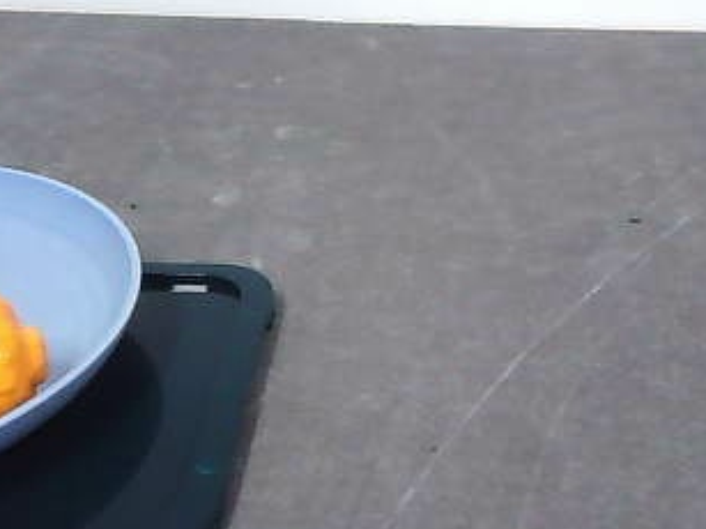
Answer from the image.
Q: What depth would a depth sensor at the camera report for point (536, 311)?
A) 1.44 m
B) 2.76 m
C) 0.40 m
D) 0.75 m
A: C) 0.40 m
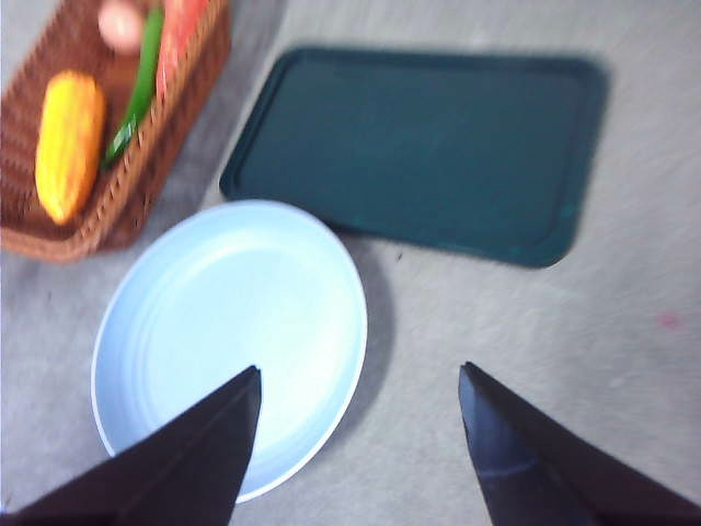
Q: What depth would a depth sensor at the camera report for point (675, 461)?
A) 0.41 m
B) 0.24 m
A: B) 0.24 m
